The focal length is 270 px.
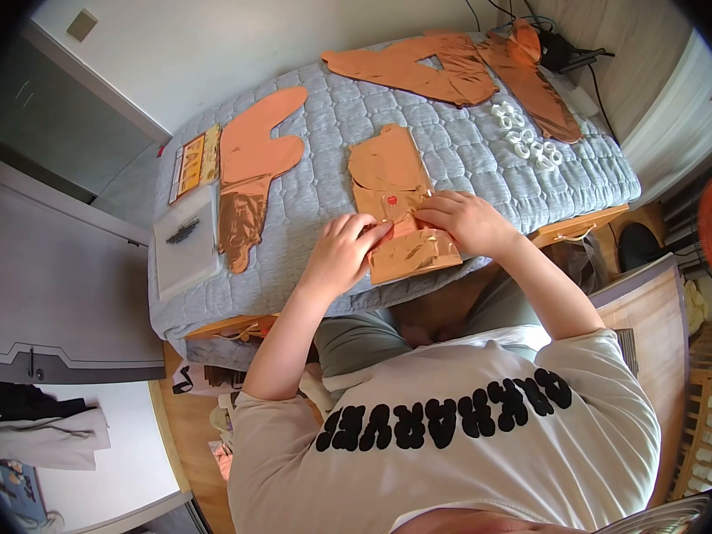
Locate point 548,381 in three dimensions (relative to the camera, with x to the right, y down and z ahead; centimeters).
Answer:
(21.3, 12.4, 22.7)

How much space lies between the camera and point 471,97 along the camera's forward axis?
43.9 centimetres

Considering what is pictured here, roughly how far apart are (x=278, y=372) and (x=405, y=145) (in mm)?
428

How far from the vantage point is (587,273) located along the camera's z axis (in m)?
0.767

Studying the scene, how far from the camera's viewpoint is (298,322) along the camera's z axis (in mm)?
389

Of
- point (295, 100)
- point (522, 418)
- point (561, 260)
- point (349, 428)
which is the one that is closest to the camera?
point (522, 418)

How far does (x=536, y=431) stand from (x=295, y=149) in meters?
0.574

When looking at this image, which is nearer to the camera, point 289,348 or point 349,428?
point 349,428

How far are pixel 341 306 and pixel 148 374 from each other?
1452 millimetres

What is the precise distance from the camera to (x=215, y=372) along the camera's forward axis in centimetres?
108.2

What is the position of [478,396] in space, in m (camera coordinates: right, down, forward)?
(0.132, 0.138, 0.248)

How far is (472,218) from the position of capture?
1.125 feet

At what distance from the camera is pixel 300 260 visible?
0.445 metres

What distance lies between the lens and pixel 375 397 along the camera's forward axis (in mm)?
305

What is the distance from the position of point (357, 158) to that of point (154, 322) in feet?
1.869

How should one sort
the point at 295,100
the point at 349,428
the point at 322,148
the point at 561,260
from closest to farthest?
the point at 349,428 → the point at 322,148 → the point at 295,100 → the point at 561,260

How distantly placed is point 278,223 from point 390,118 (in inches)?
11.48

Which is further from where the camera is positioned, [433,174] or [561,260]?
[561,260]

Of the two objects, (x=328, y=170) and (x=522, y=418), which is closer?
(x=522, y=418)

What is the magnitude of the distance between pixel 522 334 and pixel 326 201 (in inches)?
19.16

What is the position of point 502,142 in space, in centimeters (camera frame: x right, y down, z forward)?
(26.3, -22.7, 40.6)

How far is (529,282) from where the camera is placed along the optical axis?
334mm

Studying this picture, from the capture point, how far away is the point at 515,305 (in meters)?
0.542
